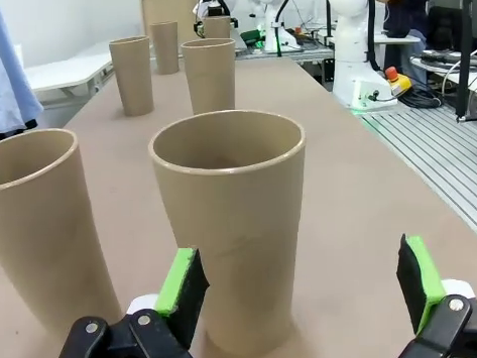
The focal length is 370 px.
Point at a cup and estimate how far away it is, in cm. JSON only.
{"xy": [228, 215], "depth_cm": 17.1}
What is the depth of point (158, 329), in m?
0.09
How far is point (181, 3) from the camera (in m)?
2.38
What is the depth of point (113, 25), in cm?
342.2
